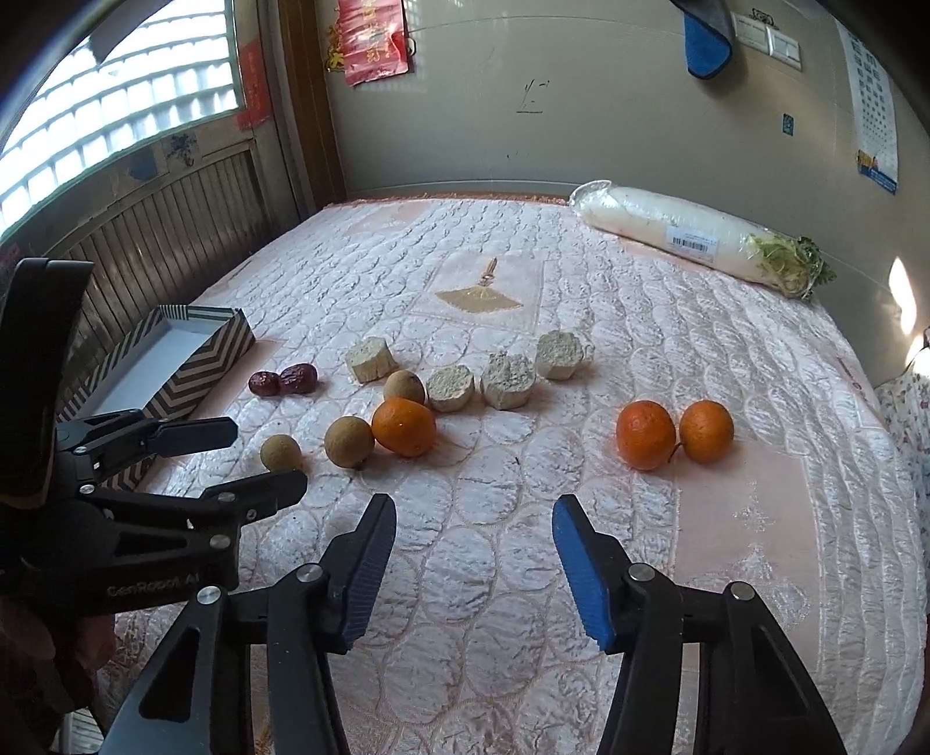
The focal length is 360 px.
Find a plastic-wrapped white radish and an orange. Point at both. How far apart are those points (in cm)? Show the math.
Plastic-wrapped white radish: at (725, 242), depth ≈ 27.7 cm
Orange: at (401, 423), depth ≈ 16.9 cm
Gap in the image plane ≈ 35.9 cm
Depth gap = 27.7 - 16.9 = 10.8 cm
Straight-line distance = √(gap in the image plane² + depth gap²) = √(35.9² + 10.8²) = 37.5 cm
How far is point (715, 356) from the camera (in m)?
0.220
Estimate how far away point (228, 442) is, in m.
0.181
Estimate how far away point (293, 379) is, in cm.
21.7
